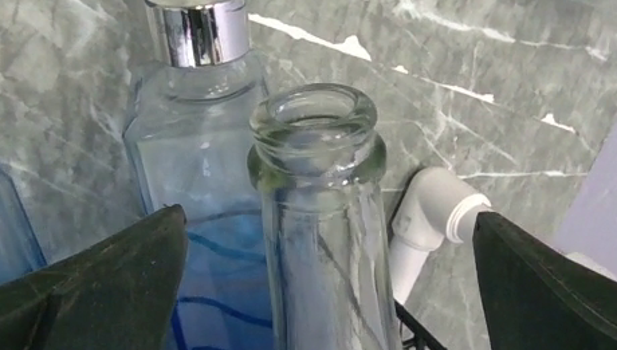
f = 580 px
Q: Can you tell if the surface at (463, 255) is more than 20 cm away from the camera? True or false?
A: true
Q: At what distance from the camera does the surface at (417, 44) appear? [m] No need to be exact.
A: It's about 0.32 m away.
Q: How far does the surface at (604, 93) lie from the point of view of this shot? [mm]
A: About 439 mm.
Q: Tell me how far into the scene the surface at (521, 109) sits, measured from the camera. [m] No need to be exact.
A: About 0.40 m from the camera.
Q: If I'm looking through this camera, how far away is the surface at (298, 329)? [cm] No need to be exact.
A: The camera is 16 cm from the surface at (298, 329).
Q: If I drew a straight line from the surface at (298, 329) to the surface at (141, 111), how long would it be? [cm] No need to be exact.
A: They're about 9 cm apart.
